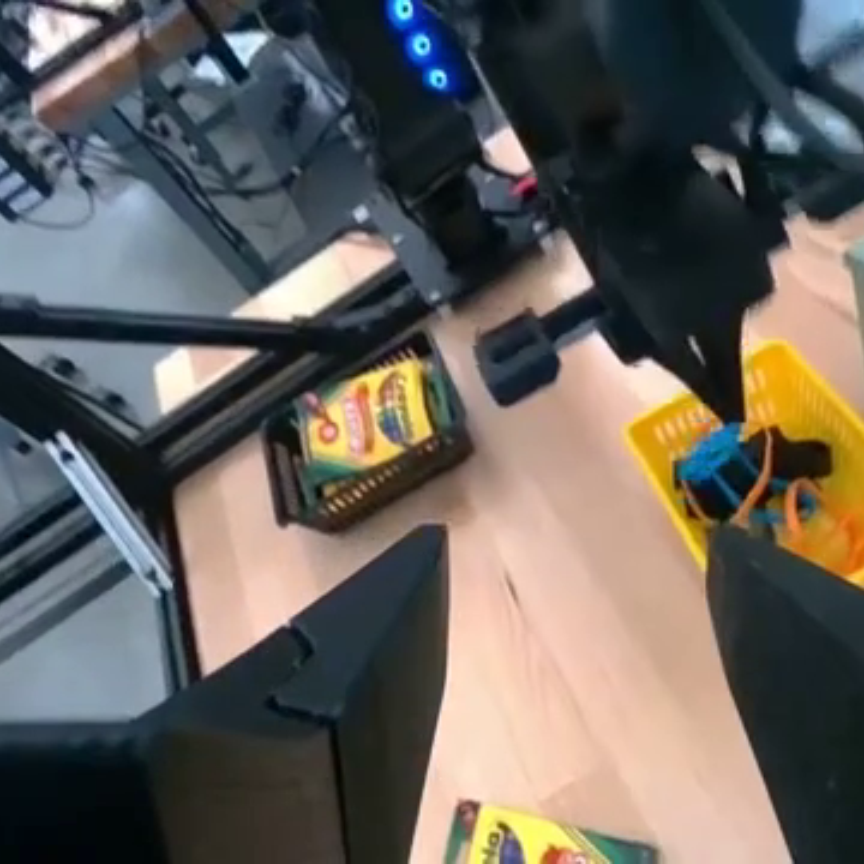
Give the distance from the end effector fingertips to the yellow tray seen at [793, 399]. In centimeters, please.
40.3 centimetres

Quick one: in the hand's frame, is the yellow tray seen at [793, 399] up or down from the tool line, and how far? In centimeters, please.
9.6 centimetres down

